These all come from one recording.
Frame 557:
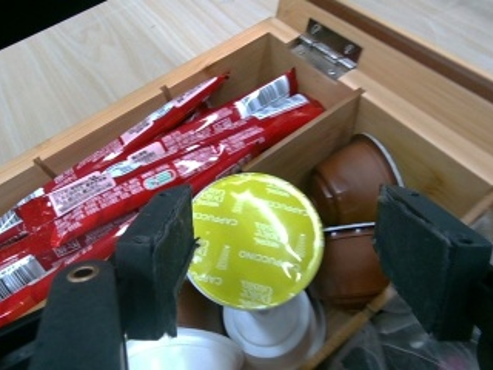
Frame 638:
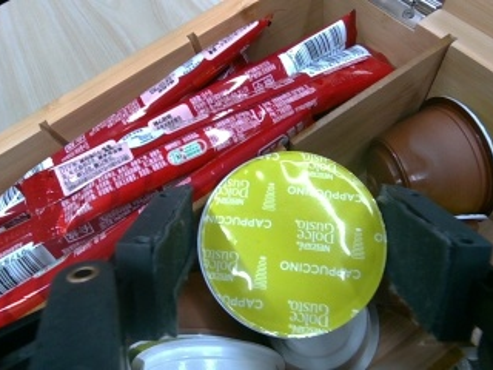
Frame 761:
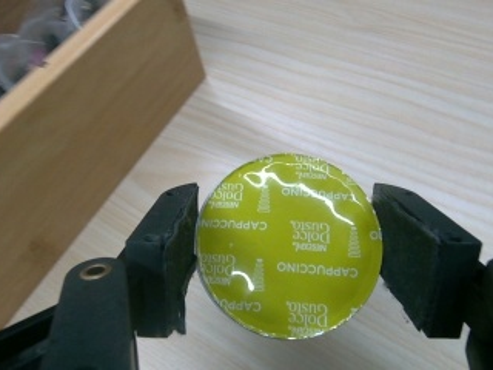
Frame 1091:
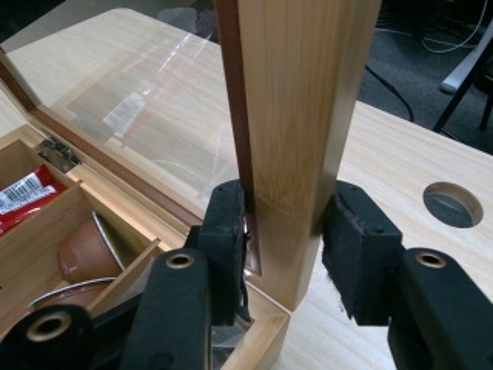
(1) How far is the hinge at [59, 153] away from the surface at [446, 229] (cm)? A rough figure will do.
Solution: ~30 cm
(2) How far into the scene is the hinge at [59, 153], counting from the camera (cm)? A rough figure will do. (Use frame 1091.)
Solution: ~23 cm
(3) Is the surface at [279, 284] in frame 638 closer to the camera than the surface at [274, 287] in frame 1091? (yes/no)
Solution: yes
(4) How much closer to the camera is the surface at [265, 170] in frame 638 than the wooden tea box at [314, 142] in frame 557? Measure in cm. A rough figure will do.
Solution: 7 cm
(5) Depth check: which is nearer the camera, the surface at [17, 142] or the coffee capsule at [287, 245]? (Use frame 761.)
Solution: the coffee capsule at [287, 245]
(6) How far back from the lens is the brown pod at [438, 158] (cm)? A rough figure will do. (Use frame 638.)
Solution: ~12 cm
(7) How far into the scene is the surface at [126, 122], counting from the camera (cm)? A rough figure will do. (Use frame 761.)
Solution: ~18 cm
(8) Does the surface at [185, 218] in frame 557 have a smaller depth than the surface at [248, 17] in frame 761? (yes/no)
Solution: yes
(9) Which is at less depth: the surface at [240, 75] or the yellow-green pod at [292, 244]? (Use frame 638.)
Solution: the yellow-green pod at [292, 244]
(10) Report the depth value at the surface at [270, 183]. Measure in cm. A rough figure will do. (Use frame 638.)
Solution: ~9 cm
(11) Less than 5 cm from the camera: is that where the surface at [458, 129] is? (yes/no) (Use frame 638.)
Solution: no
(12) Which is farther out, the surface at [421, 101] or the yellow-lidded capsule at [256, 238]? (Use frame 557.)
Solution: the surface at [421, 101]
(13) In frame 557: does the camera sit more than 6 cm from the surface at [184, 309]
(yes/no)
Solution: yes
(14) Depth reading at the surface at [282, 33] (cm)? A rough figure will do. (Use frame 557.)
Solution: ~19 cm
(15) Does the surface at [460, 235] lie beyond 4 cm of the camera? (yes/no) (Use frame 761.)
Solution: yes
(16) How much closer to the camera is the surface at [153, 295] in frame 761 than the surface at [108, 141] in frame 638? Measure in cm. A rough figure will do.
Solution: 6 cm
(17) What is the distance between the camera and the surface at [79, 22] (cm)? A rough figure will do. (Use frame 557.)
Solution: ~37 cm
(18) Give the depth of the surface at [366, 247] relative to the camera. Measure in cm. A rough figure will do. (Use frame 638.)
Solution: ~8 cm
